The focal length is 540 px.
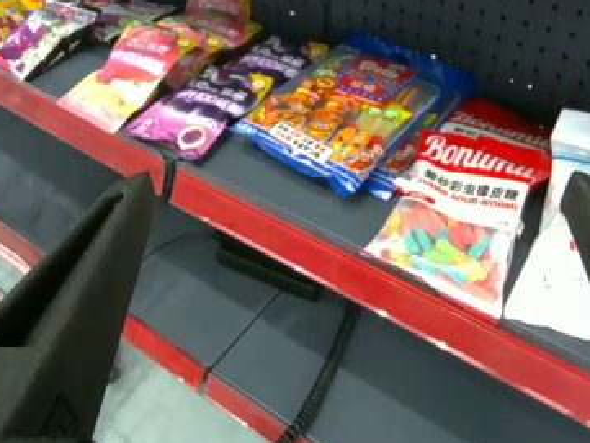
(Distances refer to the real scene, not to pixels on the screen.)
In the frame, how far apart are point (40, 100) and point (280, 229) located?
15.26 inches

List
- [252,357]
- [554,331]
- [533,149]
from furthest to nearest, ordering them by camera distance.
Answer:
[252,357] → [533,149] → [554,331]

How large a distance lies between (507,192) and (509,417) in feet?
1.523

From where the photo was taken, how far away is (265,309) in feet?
3.095

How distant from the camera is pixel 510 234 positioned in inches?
18.14

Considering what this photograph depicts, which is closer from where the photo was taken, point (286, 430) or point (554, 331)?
point (554, 331)

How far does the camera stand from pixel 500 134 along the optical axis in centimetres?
57.6

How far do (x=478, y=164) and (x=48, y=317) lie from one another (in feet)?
1.538

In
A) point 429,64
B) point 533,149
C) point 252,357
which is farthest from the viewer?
point 252,357

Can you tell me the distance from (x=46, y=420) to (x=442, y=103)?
0.590 m

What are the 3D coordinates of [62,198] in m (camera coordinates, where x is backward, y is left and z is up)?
(-1.156, 0.483, 0.048)

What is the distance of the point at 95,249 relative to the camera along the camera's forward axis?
0.324ft

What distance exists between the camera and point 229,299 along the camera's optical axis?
37.88 inches

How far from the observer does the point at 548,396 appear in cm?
43.3

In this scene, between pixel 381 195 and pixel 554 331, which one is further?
pixel 381 195

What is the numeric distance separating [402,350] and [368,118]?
1.470ft

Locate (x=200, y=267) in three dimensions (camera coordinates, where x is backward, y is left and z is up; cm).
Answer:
(-101.1, 17.2, -8.4)

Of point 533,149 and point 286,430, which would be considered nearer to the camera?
point 533,149

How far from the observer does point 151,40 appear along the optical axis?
2.302ft

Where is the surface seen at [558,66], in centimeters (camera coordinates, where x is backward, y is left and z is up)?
(-57.4, -28.8, 16.9)

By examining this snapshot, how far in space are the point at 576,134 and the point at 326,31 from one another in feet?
1.204

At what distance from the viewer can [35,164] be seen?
122.7 centimetres

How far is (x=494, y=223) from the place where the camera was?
0.467 metres
